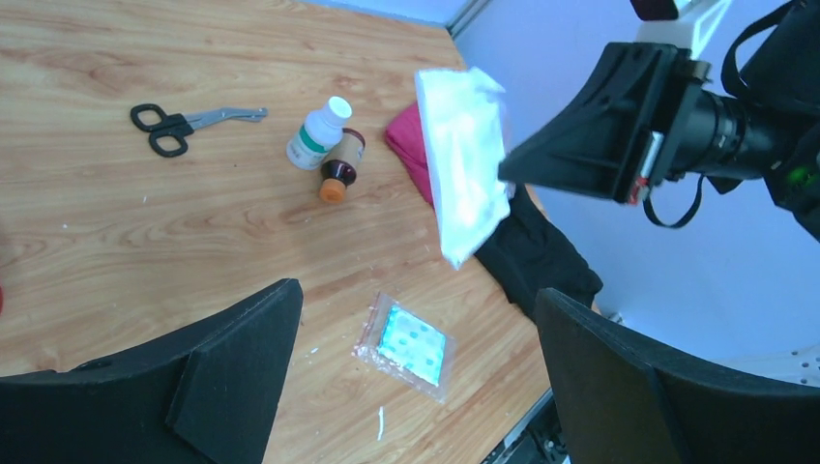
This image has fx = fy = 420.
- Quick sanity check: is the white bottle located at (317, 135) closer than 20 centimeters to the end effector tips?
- no
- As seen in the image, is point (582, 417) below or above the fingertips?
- below
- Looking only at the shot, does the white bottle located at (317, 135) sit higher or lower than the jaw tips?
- higher
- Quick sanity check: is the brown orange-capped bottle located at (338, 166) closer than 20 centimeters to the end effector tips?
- no
